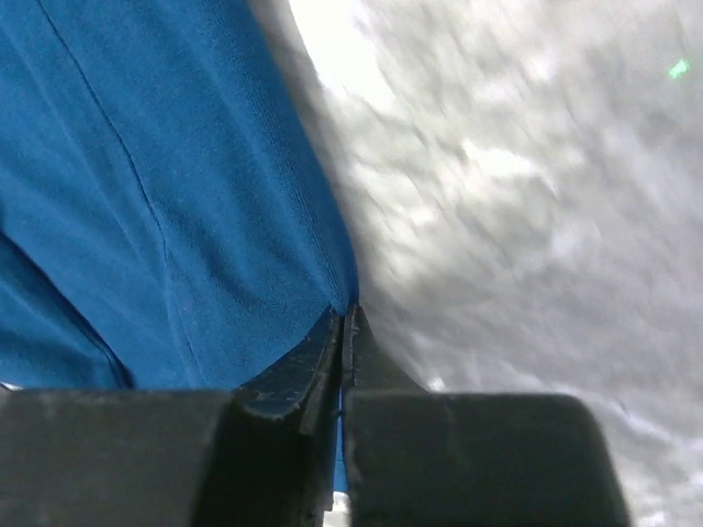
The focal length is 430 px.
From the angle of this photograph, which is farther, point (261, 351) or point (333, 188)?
point (261, 351)

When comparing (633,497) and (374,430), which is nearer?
(374,430)

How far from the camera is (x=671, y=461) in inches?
5.35

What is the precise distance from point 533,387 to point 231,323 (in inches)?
4.26

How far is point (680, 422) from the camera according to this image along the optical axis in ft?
0.417

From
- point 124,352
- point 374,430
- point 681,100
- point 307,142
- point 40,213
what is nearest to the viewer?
point 374,430

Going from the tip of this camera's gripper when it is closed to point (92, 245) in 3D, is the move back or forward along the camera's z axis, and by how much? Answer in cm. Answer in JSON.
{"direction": "forward", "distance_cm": 2.8}

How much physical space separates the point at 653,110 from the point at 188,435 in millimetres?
103

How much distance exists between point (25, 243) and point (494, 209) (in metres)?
0.202

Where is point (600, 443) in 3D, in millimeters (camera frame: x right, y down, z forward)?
(18, 14, 32)

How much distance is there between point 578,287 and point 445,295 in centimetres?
3.7

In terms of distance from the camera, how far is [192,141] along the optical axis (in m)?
0.132

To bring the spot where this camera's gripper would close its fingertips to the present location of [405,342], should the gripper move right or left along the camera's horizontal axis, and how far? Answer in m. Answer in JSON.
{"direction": "right", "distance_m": 0.021}

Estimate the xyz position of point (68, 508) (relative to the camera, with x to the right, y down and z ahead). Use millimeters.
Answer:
(-20, 17, 29)

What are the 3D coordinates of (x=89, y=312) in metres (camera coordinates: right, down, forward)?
(-0.128, 0.024, 0.202)

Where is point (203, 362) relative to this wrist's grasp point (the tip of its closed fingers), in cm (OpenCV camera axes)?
(-6.0, 2.4, 3.0)

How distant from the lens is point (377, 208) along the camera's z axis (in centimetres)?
12.4

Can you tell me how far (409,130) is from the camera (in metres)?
0.109

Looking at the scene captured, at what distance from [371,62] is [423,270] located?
0.060m

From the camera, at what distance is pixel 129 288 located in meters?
0.182

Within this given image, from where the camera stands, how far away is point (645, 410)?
0.129 m

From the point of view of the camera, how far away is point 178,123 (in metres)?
0.131

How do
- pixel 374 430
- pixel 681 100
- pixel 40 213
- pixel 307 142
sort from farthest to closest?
pixel 40 213 → pixel 307 142 → pixel 681 100 → pixel 374 430

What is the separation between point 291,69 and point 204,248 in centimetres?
7.0

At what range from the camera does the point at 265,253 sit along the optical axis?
142 mm

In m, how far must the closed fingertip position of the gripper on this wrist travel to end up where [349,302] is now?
0.013
